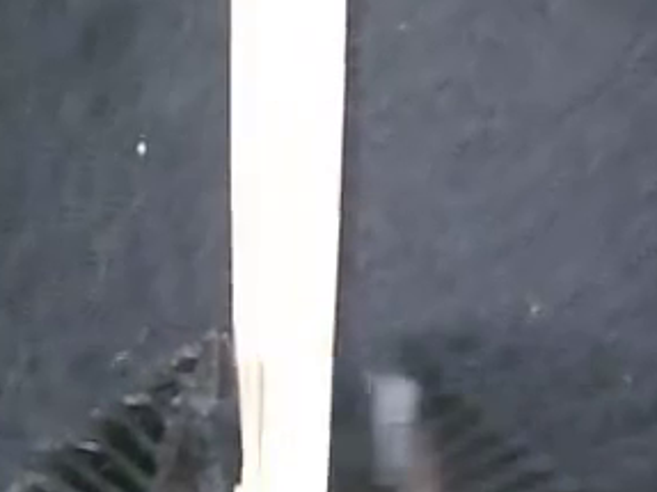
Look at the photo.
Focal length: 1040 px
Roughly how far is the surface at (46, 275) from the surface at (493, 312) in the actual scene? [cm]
approximately 5.4 cm
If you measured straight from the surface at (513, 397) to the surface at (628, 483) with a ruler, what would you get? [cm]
approximately 2.1 cm
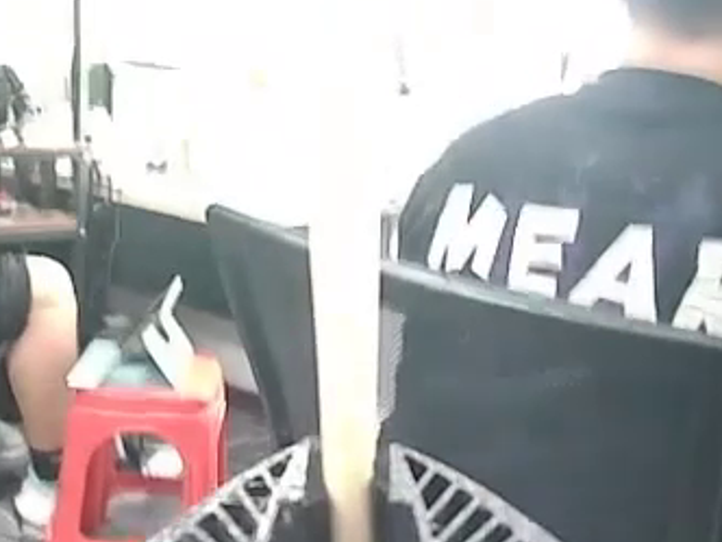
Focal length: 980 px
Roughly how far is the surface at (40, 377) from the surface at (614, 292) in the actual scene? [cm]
approximately 146.6 cm
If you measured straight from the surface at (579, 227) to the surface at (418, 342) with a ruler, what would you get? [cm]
approximately 13.7 cm
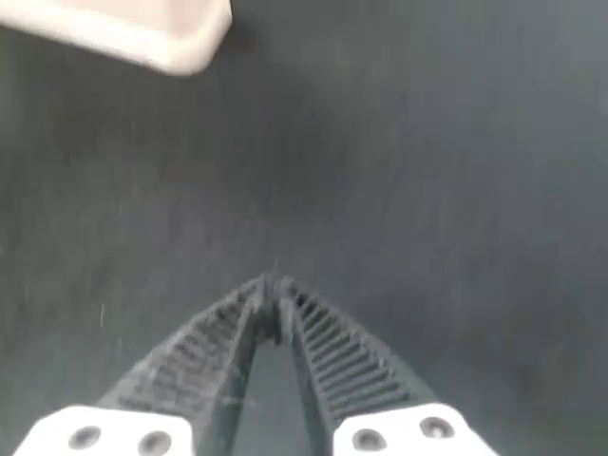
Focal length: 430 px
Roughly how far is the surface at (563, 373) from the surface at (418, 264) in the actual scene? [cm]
approximately 8.1 cm
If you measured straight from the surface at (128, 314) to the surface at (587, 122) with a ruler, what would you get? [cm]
approximately 26.3 cm
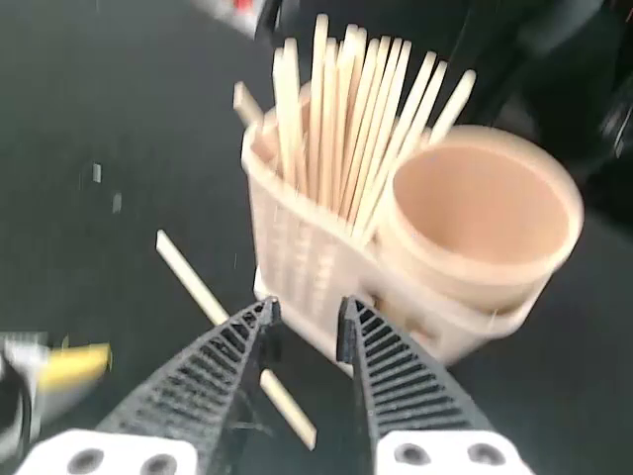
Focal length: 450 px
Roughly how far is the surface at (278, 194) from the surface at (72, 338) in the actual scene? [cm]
approximately 19.5 cm
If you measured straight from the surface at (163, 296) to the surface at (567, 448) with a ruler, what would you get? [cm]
approximately 29.2 cm
